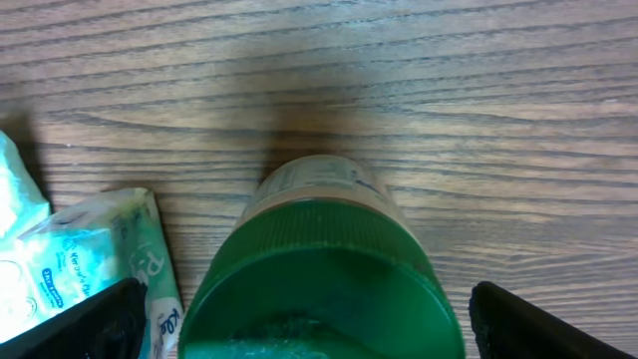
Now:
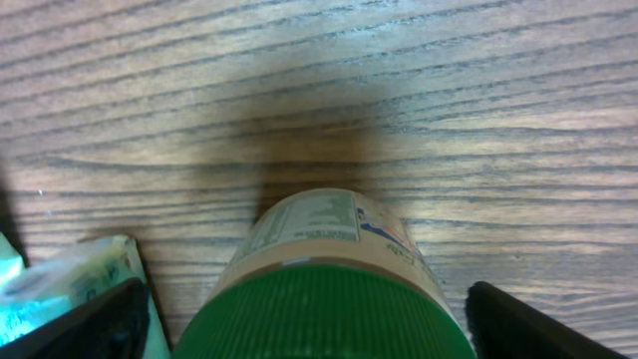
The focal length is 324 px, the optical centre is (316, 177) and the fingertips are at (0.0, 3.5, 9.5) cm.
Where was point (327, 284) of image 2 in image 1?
[333, 211]
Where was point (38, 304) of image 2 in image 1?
[88, 232]
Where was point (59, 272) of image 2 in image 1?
[97, 211]
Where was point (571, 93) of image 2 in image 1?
[530, 89]
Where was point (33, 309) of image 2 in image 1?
[84, 236]
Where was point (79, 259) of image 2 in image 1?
[110, 203]
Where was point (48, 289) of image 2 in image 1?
[93, 222]
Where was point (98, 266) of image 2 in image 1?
[127, 210]
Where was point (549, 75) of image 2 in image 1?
[514, 72]
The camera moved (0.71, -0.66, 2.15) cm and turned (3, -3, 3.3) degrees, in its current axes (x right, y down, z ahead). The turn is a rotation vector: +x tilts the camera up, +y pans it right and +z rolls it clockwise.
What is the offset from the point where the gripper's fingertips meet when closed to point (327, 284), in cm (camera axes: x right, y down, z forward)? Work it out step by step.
Same point in image 1: (333, 211)
Lens distortion: small
Without the rotation = (333, 211) rotated by (-3, 3, -3.3) degrees = (353, 227)
Parallax in y = 227 - 284 = -57 px
Pixels from centre = 227 - 177 = 50 px
Depth = (focal length * move down - pixels from centre * move ahead) / parallax = (324 * (-0.66) - 50 * 2.15) / (-57) = (-213.84 - 107.5) / (-57) = -321.34 / (-57) = 5.6 cm
Right of the camera = (x - centre x) * depth / focal length = (327 - 316) * 5.6 / 324 = 0.2 cm
Down from the camera = (y - centre y) * depth / focal length = (284 - 177) * 5.6 / 324 = 1.8 cm
From the fingertips = (right, down, depth) - fingertips = (0.2, 1.8, 5.6) - (0.0, 3.5, 9.5) = (0.2, -1.7, -3.9) cm
Would closing now pinch that exact spot? no
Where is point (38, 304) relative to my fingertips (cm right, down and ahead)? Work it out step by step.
Same point in image 1: (88, 232)
Lens distortion: small
Without the rotation = (88, 232) rotated by (-3, 3, -3.3) degrees = (114, 260)
Parallax in x = 114 - 38 = 76 px
Pixels from centre = 114 - 316 = -202 px
Depth = (focal length * move right - pixels from centre * move ahead) / parallax = (324 * 0.71 - (-202) * 2.15) / 76 = (230.04 - (-434.3)) / 76 = 664.34 / 76 = 8.7 cm
Right of the camera = (x - centre x) * depth / focal length = (38 - 316) * 8.7 / 324 = -7.5 cm
Down from the camera = (y - centre y) * depth / focal length = (304 - 177) * 8.7 / 324 = 3.4 cm
From the fingertips = (right, down, depth) - fingertips = (-7.5, 3.4, 8.7) - (0.0, 3.5, 9.5) = (-7.5, -0.1, -0.8) cm
Would closing now pinch that exact spot? no
